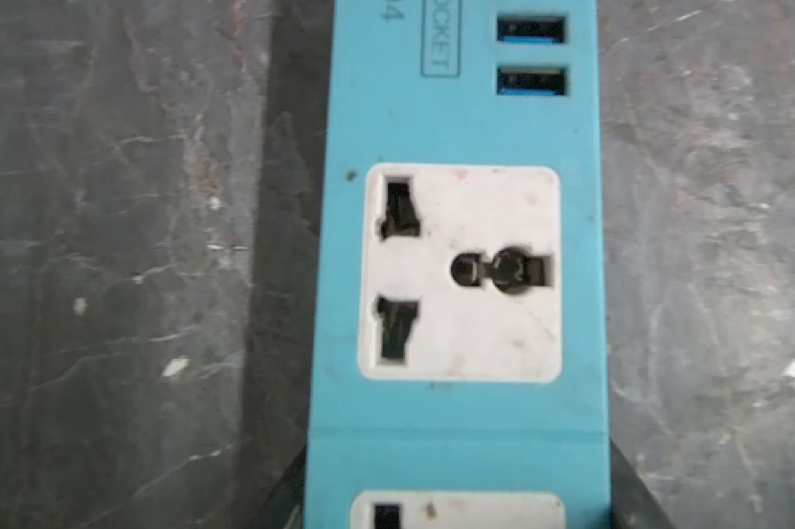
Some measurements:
The blue power strip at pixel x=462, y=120 is located 6.8 centimeters from the end effector's fingertips.
